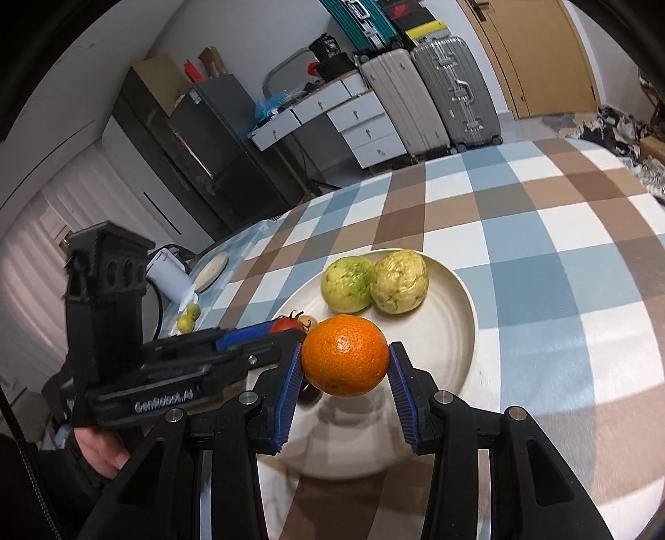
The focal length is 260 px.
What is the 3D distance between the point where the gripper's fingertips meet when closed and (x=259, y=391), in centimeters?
6.0

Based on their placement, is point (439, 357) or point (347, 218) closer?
point (439, 357)

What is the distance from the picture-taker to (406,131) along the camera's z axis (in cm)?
140.4

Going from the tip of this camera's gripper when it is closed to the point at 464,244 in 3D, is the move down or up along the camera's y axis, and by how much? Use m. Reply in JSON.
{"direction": "up", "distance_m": 0.079}

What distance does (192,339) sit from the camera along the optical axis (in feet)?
0.49

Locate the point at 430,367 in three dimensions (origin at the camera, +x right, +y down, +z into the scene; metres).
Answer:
(0.062, 0.057, 0.167)

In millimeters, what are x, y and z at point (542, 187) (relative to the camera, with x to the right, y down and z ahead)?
(238, -119, 217)

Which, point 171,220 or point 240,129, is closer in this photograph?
point 240,129

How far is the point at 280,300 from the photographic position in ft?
1.12

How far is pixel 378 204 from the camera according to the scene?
386mm

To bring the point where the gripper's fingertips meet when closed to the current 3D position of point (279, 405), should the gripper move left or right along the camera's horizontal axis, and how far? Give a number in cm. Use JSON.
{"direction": "left", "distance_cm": 2.1}

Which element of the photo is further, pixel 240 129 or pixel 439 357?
pixel 240 129

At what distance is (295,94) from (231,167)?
0.93 metres

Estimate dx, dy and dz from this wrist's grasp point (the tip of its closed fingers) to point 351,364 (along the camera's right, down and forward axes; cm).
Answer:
(0.2, -0.4, -2.4)

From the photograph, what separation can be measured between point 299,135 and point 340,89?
1.05 meters

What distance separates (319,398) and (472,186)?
311 mm

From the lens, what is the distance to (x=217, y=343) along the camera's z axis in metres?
0.15

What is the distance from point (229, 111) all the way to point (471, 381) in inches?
101.62

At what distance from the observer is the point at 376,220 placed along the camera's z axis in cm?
35.2

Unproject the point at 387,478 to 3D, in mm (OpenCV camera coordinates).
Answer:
(28, 124, 129)

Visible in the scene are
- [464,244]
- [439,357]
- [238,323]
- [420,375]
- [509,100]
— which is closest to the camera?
[420,375]

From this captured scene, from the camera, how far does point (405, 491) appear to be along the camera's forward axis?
117mm

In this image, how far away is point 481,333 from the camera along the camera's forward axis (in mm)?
165

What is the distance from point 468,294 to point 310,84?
89.09 inches

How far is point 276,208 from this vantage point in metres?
2.41

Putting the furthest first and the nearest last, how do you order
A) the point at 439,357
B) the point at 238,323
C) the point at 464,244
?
the point at 238,323 → the point at 464,244 → the point at 439,357

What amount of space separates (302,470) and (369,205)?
374mm
